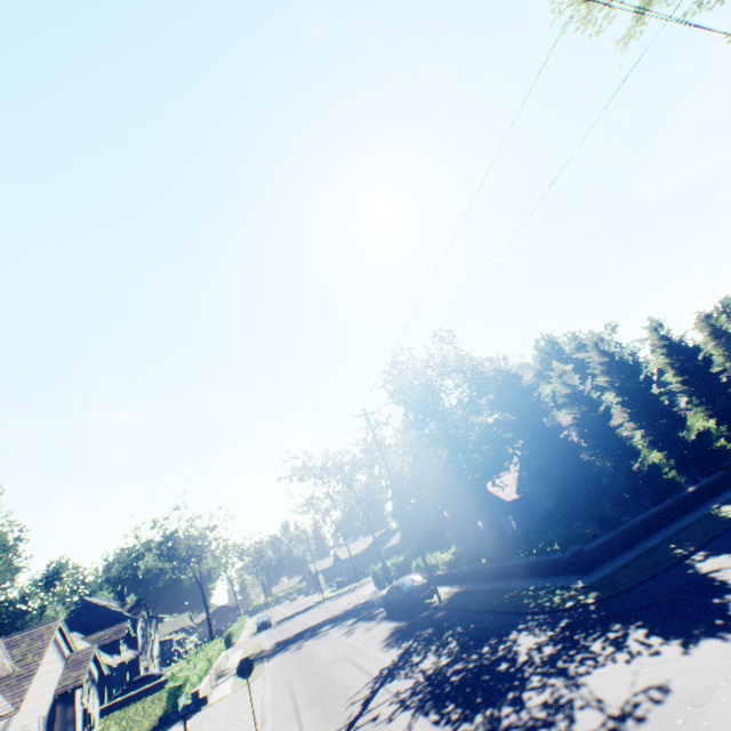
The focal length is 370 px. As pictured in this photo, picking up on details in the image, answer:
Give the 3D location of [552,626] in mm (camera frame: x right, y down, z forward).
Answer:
(5540, 7743, 10844)

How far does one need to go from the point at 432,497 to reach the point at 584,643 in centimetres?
1477

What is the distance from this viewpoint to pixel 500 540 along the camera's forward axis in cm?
2072

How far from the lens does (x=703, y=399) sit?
2472 cm

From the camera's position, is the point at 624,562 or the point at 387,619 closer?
the point at 624,562

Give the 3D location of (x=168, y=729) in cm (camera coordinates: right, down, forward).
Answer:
(-973, 1796, 1805)

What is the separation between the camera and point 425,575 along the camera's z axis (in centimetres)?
2806

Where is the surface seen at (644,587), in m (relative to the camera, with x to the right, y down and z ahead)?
(8.26, 6.57, 10.81)

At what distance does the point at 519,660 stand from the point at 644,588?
449 cm

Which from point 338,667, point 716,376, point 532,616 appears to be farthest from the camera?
point 716,376

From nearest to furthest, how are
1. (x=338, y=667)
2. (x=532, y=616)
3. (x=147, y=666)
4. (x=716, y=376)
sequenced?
(x=532, y=616) < (x=338, y=667) < (x=716, y=376) < (x=147, y=666)

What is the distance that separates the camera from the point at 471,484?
1888 cm

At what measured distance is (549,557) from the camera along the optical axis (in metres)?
16.0

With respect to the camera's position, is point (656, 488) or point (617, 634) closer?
point (617, 634)

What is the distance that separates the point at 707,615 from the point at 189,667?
80.6 ft

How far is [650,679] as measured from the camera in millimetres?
6707

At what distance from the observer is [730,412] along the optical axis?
2328cm

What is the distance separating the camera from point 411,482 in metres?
25.2

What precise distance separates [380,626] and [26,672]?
22.5 metres

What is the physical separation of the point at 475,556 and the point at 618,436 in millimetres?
10677

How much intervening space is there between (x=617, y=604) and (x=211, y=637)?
67498 mm

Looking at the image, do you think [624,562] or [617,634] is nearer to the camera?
[617,634]

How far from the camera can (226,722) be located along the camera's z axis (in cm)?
1479
